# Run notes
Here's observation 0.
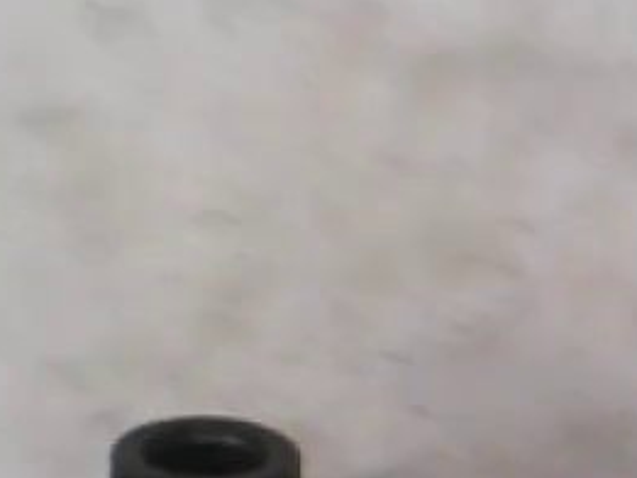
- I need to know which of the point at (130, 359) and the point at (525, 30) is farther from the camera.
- the point at (130, 359)
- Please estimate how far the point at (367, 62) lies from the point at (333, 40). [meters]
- 0.006 m
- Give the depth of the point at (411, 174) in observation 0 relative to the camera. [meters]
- 0.177 m
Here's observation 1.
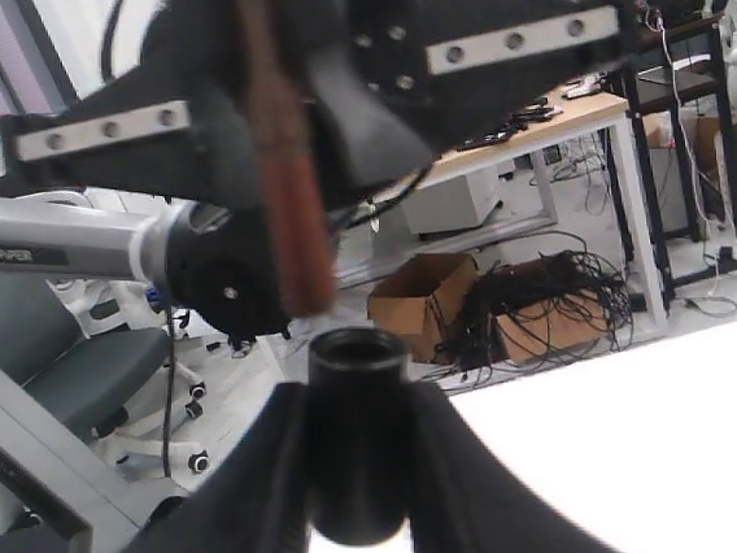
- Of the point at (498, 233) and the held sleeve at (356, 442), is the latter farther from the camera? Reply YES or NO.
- NO
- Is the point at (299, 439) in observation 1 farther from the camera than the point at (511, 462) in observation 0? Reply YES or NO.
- NO
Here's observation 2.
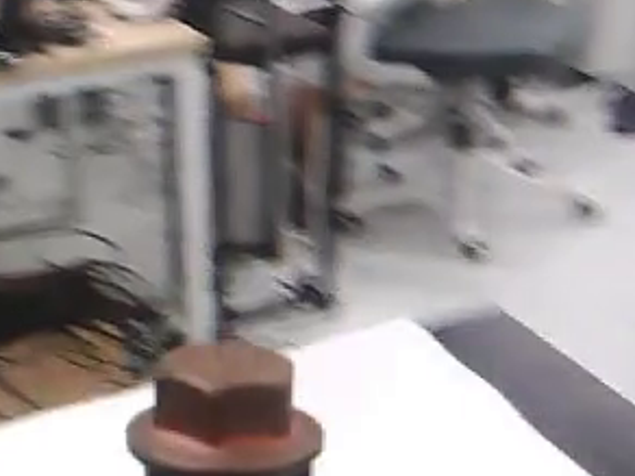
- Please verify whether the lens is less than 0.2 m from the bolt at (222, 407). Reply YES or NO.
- YES
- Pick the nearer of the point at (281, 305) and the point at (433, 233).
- the point at (281, 305)
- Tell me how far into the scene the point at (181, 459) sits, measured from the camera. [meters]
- 0.102 m
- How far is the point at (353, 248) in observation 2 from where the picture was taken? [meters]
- 2.689 m
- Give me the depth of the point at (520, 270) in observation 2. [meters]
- 2.515 m
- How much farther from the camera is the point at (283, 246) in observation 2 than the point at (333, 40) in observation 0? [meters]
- 2.460 m
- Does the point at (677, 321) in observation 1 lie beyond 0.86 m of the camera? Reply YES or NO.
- YES
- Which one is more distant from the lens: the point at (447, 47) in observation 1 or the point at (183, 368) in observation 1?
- the point at (183, 368) in observation 1
